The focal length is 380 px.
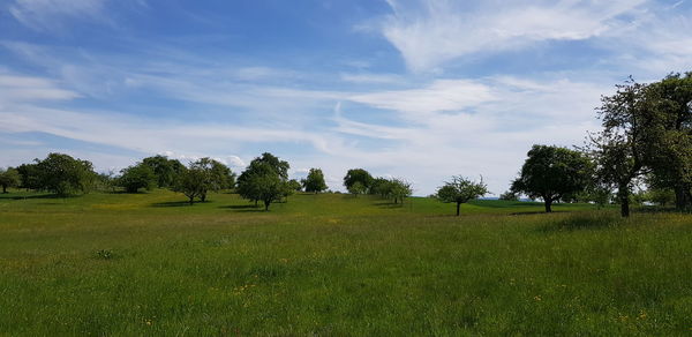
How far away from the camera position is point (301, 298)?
884cm

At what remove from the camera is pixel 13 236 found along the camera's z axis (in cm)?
3080

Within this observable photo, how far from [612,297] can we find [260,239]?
16616 millimetres

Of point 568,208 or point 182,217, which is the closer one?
point 182,217

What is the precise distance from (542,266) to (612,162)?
13937mm

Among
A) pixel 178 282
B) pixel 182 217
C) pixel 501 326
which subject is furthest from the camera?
pixel 182 217

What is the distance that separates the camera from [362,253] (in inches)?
560

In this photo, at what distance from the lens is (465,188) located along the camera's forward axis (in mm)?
56625

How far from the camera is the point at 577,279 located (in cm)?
895

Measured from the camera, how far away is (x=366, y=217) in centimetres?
4828

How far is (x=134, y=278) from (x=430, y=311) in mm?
8839

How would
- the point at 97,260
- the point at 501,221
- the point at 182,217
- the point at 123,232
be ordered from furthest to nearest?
the point at 182,217 > the point at 123,232 > the point at 501,221 > the point at 97,260

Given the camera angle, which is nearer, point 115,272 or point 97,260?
point 115,272

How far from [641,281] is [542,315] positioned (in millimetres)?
3211

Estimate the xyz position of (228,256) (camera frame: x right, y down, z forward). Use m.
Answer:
(-4.55, 3.43, 14.71)

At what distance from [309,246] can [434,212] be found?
53.9m

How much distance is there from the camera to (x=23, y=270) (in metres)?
13.3

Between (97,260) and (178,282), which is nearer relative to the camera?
(178,282)

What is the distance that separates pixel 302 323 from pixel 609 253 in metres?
9.18

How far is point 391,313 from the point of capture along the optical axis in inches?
298

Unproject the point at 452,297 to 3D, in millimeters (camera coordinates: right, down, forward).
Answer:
(2397, 2889, 8508)

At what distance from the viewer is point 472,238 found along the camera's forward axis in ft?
53.9

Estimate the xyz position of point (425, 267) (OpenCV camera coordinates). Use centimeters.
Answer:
(238, 297, 1139)
